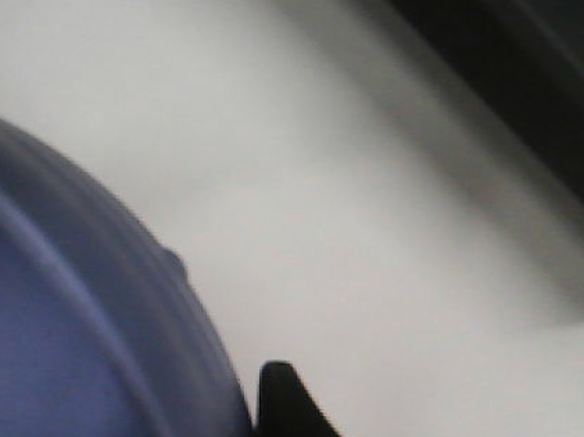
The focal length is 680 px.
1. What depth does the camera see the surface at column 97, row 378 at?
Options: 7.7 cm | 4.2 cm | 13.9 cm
13.9 cm
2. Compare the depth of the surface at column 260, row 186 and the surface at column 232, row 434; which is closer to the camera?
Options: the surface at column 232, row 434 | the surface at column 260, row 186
the surface at column 232, row 434
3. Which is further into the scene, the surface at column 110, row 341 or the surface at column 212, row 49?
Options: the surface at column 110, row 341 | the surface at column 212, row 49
the surface at column 212, row 49
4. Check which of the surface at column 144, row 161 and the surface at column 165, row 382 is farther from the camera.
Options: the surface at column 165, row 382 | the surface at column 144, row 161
the surface at column 144, row 161
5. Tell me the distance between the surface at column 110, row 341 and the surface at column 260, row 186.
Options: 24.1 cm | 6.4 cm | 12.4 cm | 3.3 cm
24.1 cm
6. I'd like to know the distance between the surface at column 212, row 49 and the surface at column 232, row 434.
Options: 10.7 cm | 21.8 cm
21.8 cm
